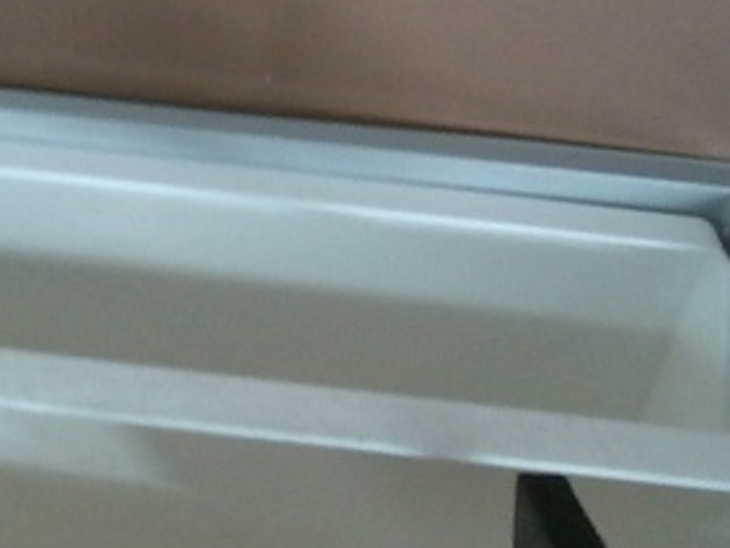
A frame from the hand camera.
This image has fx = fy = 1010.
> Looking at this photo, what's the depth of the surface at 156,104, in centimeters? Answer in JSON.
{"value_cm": 24.0}
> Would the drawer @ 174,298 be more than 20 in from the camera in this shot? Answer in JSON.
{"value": false}
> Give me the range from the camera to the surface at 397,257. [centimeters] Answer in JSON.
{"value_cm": 23.4}
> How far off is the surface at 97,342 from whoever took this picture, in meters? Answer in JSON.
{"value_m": 0.255}
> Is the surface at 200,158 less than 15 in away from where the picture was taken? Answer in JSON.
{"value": true}
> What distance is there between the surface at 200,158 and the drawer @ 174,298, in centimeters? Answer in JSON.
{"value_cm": 3.6}
